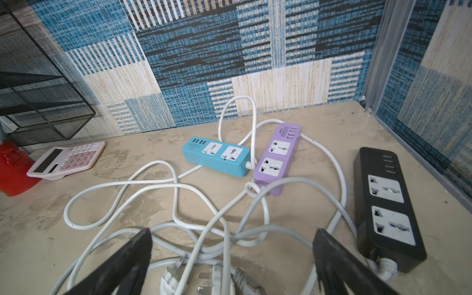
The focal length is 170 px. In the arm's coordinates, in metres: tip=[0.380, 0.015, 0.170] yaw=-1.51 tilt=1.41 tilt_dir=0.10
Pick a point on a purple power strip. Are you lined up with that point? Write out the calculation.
Purple power strip: pixel (272, 168)
Where the gripper would land if lowered vertically: below the image
Gap right in the image ≈ 0.042 m
Gap up in the image ≈ 0.167 m
Image right, in the arm's axes = (cos(yaw), sin(yaw)) = (cos(-1.51), sin(-1.51)) = (0.061, -0.998)
Image up, in the arm's axes = (-sin(yaw), cos(yaw)) = (0.998, 0.061)
Move = gap right * image right + gap up * image up = 0.042 * (0.061, -0.998) + 0.167 * (0.998, 0.061) = (0.169, -0.032) m
New position = tip + move = (0.380, 0.015) + (0.169, -0.032) = (0.549, -0.017) m
Length of the move = sqrt(0.169^2 + (-0.032)^2) = 0.172 m
Lined up (within 0.02 m)? 0.172 >= 0.02, so no
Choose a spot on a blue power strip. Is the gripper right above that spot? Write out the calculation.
Blue power strip: pixel (223, 157)
Where the gripper would land if lowered vertically: below the image
Gap right in the image ≈ -0.046 m
Gap up in the image ≈ 0.204 m
Image right, in the arm's axes = (cos(yaw), sin(yaw)) = (cos(-1.51), sin(-1.51)) = (0.061, -0.998)
Image up, in the arm's axes = (-sin(yaw), cos(yaw)) = (0.998, 0.061)
Move = gap right * image right + gap up * image up = -0.046 * (0.061, -0.998) + 0.204 * (0.998, 0.061) = (0.201, 0.058) m
New position = tip + move = (0.380, 0.015) + (0.201, 0.058) = (0.581, 0.073) m
Length of the move = sqrt(0.201^2 + 0.058^2) = 0.209 m
Lined up (within 0.02 m)? 0.209 >= 0.02, so no
